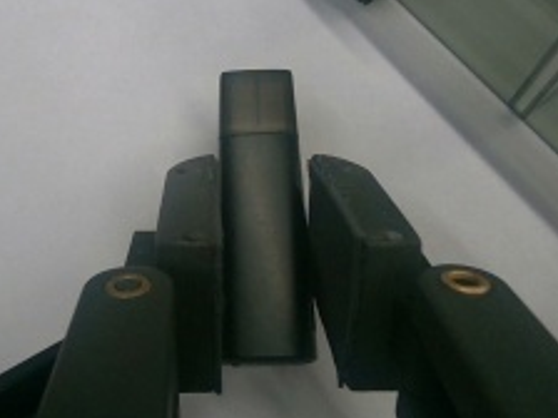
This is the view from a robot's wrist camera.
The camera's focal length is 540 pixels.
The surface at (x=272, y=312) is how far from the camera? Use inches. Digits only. 4
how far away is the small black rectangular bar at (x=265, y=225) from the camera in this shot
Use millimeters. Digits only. 101
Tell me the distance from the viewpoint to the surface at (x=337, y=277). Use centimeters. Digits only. 9
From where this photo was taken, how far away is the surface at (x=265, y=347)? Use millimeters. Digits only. 93
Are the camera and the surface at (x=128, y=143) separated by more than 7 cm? yes
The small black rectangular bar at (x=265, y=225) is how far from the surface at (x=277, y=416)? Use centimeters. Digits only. 4
